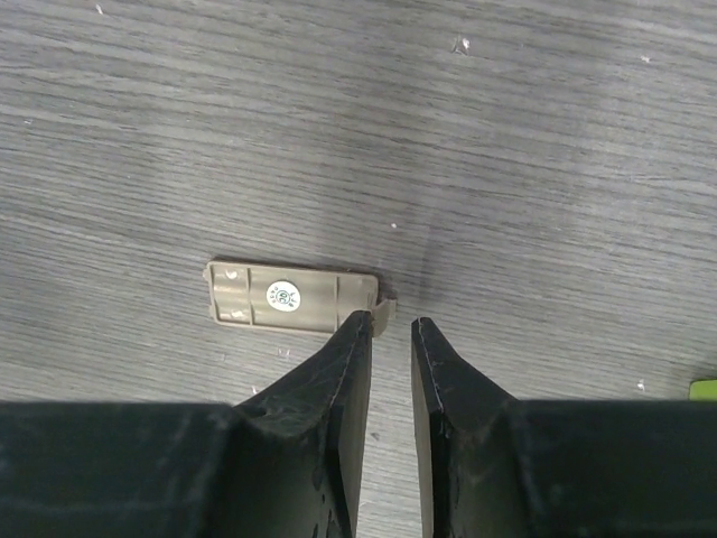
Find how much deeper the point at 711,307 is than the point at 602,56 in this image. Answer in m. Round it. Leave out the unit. 0.02
